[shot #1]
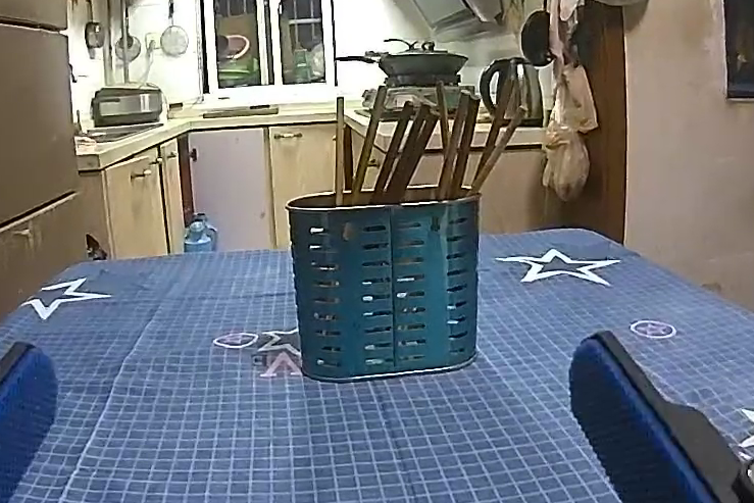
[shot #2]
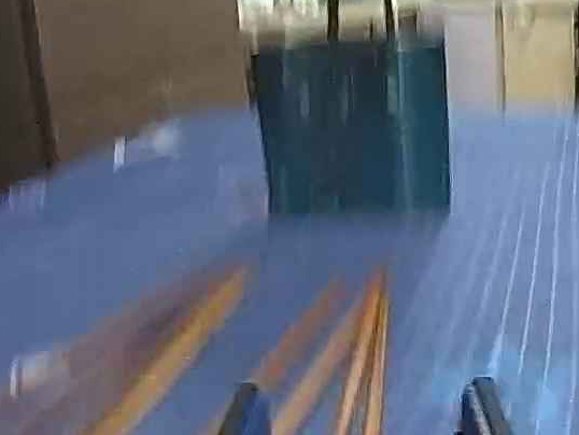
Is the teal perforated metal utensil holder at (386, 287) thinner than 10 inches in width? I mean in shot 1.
Yes

